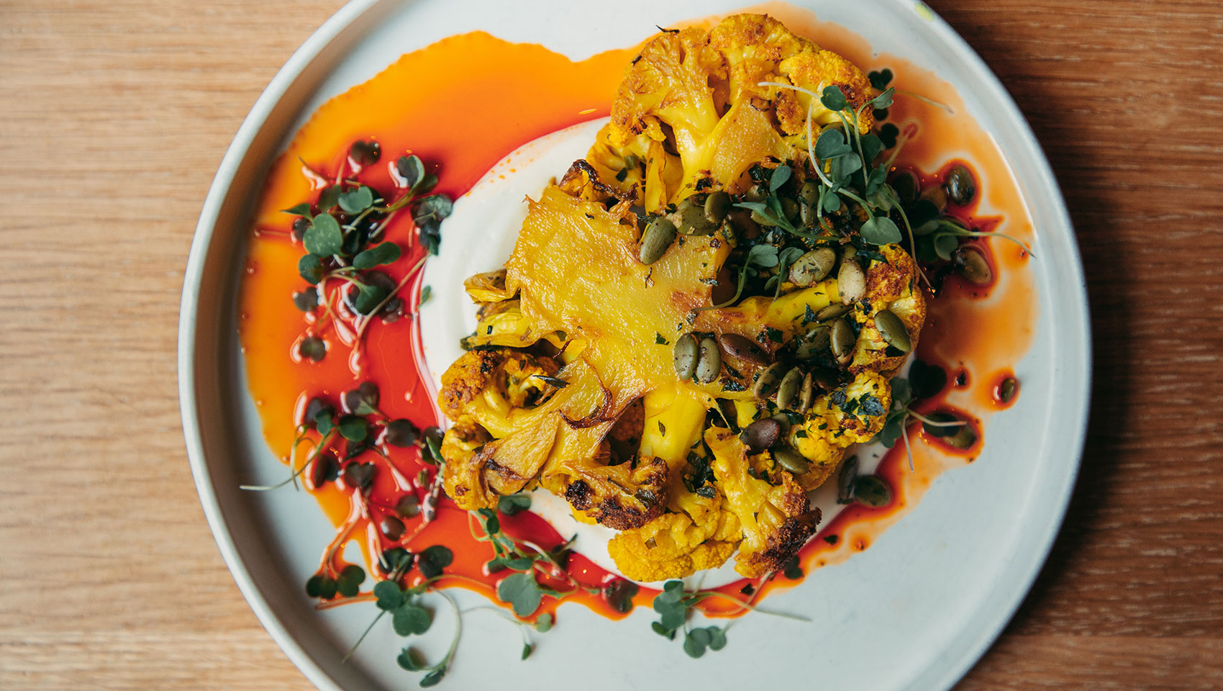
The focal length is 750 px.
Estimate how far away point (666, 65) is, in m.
0.212
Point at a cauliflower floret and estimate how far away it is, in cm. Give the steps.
Pixel: (721, 105)
Endpoints: (588, 157), (845, 59)
Span in pixels = √((845 - 588)² + (157 - 59)²) = 275 px
True span ≈ 7.7 cm
Depth = focal length · true span / span in pixels = 750 · 7.7 / 275 = 21.0 cm
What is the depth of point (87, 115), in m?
0.260
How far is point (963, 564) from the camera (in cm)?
24.5
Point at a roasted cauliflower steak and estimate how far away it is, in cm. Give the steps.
Pixel: (644, 313)
Endpoints: (609, 548), (785, 29)
Span in pixels = √((785 - 609)² + (548 - 29)²) = 548 px
True span ≈ 15.2 cm
Depth = focal length · true span / span in pixels = 750 · 15.2 / 548 = 20.8 cm
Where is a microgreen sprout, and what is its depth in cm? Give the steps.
Pixel: (679, 617)
Endpoints: (655, 610), (808, 620)
Span in pixels = √((808 - 655)² + (620 - 610)²) = 153 px
True span ≈ 5.0 cm
Depth = focal length · true span / span in pixels = 750 · 5.0 / 153 = 24.5 cm
